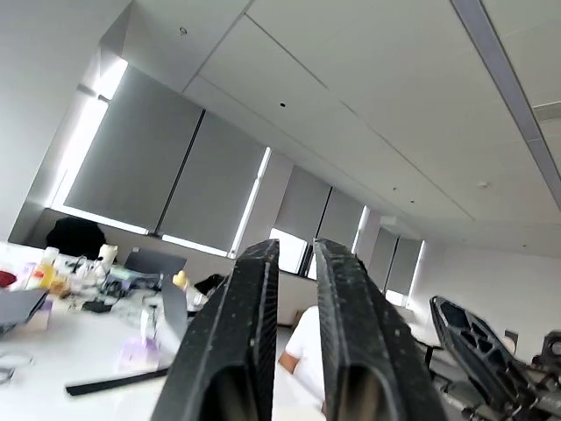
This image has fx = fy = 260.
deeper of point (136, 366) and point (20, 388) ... point (136, 366)
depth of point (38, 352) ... 679 millimeters
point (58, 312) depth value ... 933 millimeters
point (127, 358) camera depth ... 746 millimeters
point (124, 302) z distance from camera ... 1231 millimeters
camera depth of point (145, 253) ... 1624 millimeters
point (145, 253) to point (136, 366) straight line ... 1012 millimeters
